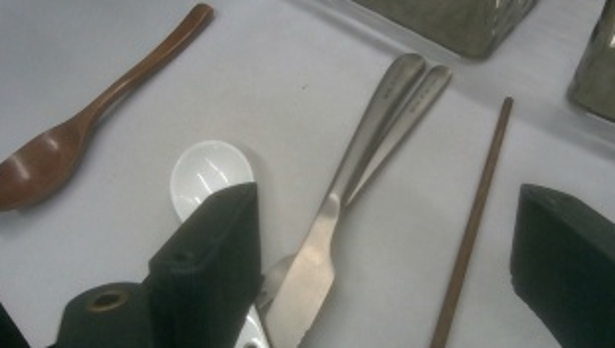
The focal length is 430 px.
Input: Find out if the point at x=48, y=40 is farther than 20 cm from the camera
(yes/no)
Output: yes
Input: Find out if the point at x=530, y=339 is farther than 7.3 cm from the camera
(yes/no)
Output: yes
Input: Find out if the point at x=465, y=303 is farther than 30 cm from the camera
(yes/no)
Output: no
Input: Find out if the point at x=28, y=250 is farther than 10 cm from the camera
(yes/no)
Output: yes
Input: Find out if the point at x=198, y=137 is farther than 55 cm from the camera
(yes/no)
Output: no
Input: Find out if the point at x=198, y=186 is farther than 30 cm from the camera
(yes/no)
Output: no
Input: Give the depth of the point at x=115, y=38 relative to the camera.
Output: 31.8 cm from the camera.
